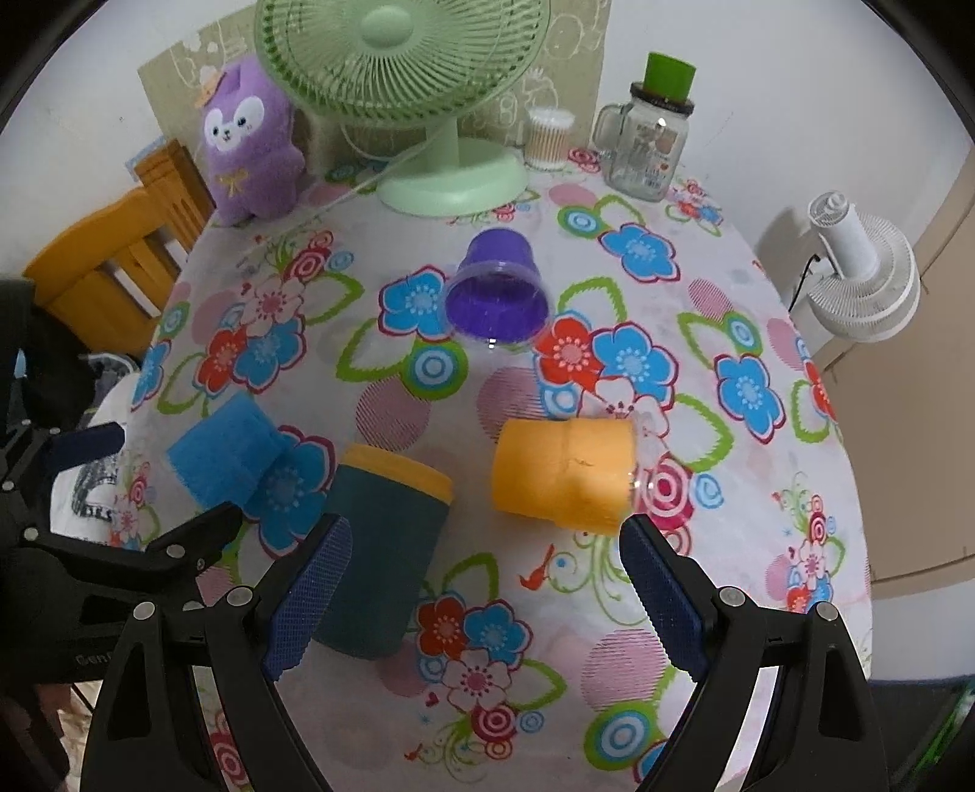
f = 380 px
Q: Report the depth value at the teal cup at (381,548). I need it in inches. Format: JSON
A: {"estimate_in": 6.8}
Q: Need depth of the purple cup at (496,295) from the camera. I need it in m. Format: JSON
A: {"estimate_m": 0.292}
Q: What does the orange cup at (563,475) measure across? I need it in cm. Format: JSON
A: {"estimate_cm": 7.2}
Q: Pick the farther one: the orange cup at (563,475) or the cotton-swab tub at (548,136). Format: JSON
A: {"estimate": "cotton-swab tub"}
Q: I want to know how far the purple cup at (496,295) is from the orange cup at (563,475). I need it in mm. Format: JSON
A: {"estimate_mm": 171}
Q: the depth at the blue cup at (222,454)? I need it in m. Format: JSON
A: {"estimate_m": 0.190}
